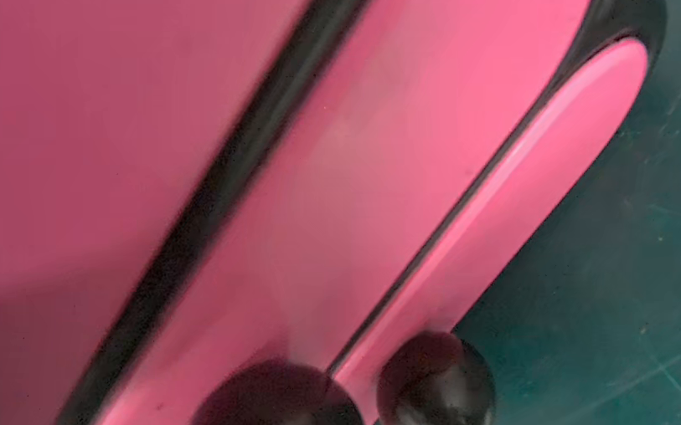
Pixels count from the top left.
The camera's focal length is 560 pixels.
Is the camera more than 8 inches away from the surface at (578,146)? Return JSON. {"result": false}
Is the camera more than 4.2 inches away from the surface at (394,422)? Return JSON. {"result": true}
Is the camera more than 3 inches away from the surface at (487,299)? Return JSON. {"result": true}
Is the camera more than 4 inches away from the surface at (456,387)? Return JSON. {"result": true}
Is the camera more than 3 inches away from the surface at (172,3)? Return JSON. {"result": false}
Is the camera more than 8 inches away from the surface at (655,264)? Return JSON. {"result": false}
